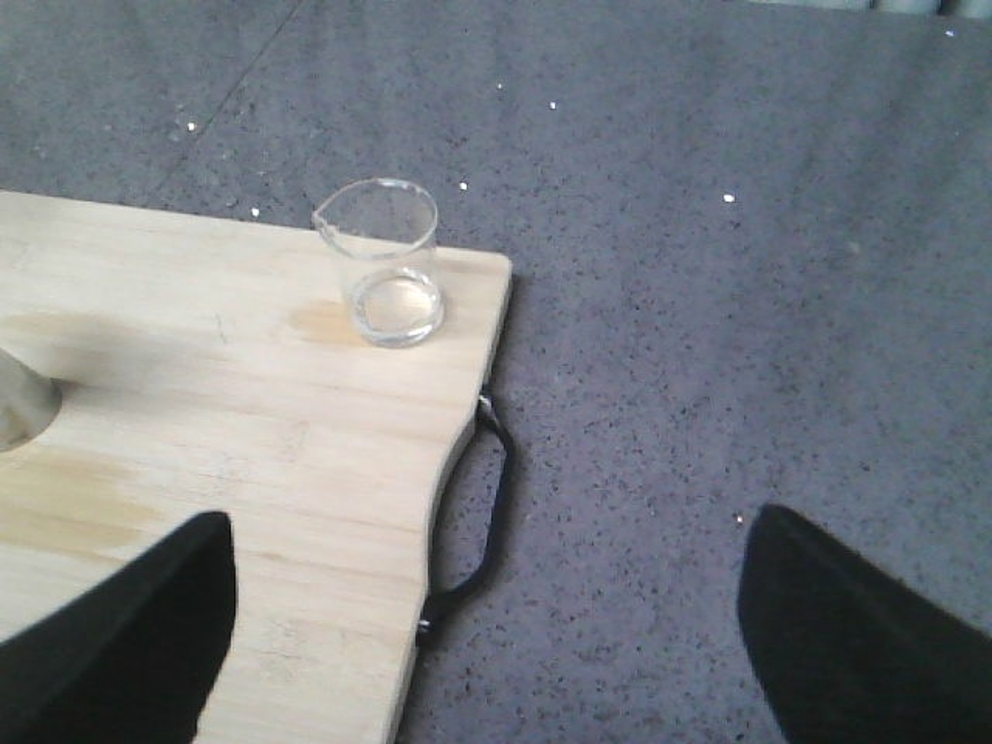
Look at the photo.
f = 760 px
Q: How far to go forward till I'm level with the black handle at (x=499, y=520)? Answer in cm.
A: 15.8
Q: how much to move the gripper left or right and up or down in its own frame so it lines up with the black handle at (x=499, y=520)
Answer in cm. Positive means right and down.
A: [0.1, 9.5]
